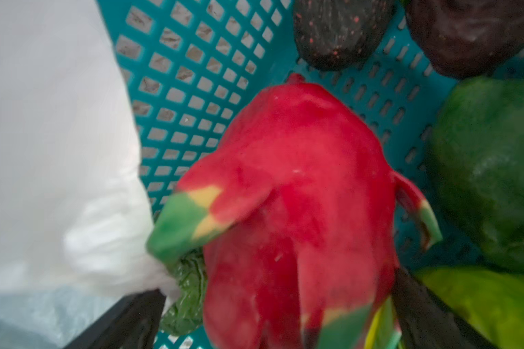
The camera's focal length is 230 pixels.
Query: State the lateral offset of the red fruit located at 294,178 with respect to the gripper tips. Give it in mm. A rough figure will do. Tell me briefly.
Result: Maybe 5 millimeters to the right.
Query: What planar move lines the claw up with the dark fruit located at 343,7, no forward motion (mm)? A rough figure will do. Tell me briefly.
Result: About 29 millimeters to the right and 94 millimeters up.
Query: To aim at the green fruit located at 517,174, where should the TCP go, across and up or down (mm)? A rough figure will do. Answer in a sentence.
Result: Move 86 millimeters to the right and 43 millimeters up.
